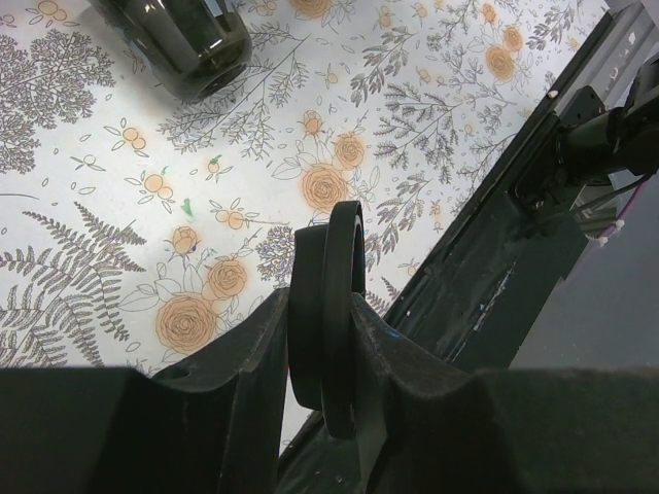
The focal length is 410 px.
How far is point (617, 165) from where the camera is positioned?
39.1 cm

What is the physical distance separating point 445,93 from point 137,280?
0.323 metres

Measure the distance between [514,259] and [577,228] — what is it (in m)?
0.105

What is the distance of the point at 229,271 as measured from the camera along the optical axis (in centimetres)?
29.0

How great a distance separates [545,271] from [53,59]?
46.0cm

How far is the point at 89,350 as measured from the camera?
250 millimetres

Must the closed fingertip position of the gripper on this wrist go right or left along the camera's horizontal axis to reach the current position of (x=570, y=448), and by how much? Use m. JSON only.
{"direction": "right", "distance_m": 0.020}

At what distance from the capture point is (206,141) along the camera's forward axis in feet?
0.966

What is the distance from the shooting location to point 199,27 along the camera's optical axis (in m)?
0.233

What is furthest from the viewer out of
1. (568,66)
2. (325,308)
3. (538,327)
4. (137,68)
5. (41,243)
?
(568,66)

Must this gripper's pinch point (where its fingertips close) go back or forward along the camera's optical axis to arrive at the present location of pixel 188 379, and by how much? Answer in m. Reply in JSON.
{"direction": "back", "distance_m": 0.079}

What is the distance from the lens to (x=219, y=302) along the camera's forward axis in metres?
0.284

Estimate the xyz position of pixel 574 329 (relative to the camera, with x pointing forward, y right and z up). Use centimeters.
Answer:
(42.4, 26.8, -8.4)

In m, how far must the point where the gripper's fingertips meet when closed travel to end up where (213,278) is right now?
0.154

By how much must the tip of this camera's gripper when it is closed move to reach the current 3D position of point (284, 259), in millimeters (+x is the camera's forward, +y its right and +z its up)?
(157, -26, 11)

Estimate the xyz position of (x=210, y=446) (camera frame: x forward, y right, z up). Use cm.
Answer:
(5.5, -1.5, -2.7)

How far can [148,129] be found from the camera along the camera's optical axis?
280 millimetres

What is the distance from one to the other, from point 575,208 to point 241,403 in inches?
19.01

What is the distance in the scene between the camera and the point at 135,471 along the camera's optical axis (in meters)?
0.035

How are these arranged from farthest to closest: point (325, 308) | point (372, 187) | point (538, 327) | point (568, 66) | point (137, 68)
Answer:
point (568, 66) > point (538, 327) > point (372, 187) > point (137, 68) > point (325, 308)

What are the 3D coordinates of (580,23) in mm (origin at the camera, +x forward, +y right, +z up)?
(493, 320, 281)

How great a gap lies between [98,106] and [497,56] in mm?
391

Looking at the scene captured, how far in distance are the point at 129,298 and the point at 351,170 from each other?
0.196 m

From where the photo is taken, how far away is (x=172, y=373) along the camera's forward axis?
0.074m

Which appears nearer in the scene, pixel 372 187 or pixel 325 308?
pixel 325 308

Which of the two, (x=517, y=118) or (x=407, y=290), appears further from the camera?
(x=517, y=118)
